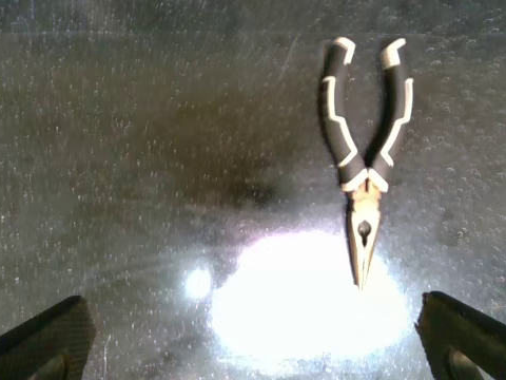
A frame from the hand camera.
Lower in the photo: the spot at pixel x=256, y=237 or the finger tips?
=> The finger tips
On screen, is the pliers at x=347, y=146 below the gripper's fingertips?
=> No
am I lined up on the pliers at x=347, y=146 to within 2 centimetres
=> No
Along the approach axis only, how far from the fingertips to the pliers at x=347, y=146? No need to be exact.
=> 0.15 metres
